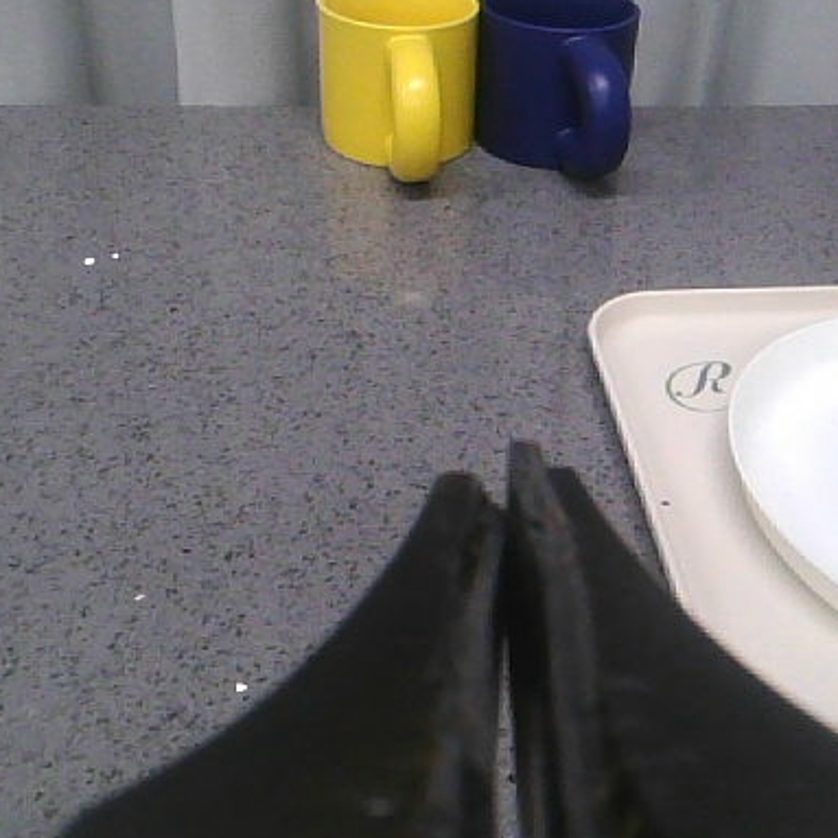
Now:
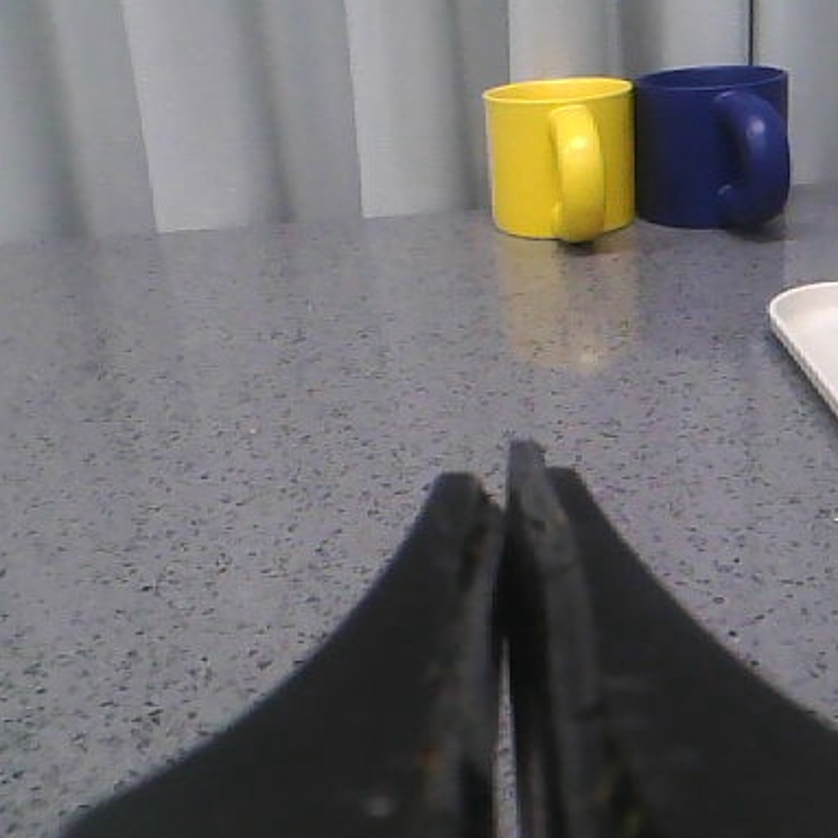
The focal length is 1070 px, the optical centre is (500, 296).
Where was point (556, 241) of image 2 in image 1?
[387, 173]
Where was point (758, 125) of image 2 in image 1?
[601, 81]
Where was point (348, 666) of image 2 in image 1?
on the gripper
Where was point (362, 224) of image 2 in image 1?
[177, 117]
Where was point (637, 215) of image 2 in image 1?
[475, 142]
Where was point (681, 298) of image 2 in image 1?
[507, 279]
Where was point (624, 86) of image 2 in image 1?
[470, 7]
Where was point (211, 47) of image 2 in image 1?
out of view
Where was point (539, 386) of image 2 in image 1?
[354, 408]
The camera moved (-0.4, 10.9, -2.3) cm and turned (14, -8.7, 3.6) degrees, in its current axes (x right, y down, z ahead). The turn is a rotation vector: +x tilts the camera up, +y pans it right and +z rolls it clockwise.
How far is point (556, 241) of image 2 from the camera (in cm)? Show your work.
In image 1: (387, 173)
Lens distortion: small
Corrected for the turn = (387, 173) rotated by (-14, 8.7, -3.6) degrees = (551, 438)
Shift in y = 438 - 241 = 197 px
Pixels from centre = 438 - 296 = 142 px
Depth = (focal length * move down - pixels from centre * move ahead) / shift = (1070 * 10.9 - 142 * (-2.3)) / 197 = (11663 - (-326.6)) / 197 = 11989.6 / 197 = 60.9 cm
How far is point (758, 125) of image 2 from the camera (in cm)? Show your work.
In image 1: (601, 81)
Lens distortion: small
Corrected for the turn = (601, 81) rotated by (-14, 8.7, -3.6) degrees = (760, 332)
Shift in y = 332 - 125 = 207 px
Pixels from centre = 332 - 296 = 36 px
Depth = (focal length * move down - pixels from centre * move ahead) / shift = (1070 * 10.9 - 36 * (-2.3)) / 207 = (11663 - (-82.8)) / 207 = 11745.8 / 207 = 56.7 cm
